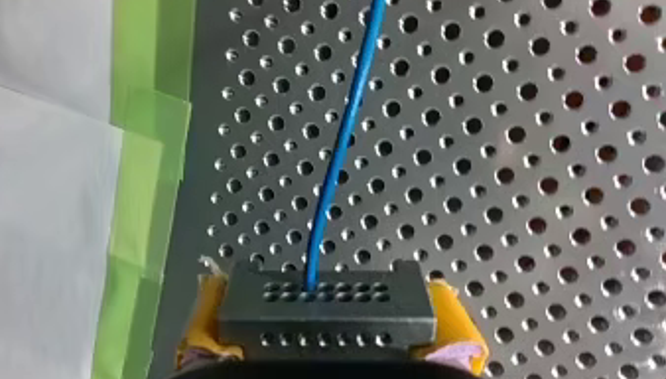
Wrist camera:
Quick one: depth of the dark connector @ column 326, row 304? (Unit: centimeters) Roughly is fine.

~11 centimeters

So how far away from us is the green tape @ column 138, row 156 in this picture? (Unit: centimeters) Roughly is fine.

~35 centimeters

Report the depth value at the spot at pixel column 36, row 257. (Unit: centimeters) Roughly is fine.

~40 centimeters

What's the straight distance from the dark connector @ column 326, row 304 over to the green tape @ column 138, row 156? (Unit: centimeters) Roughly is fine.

~27 centimeters

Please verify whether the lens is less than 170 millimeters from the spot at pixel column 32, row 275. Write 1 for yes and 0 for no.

0

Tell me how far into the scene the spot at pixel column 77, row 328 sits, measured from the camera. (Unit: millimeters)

~396 millimeters

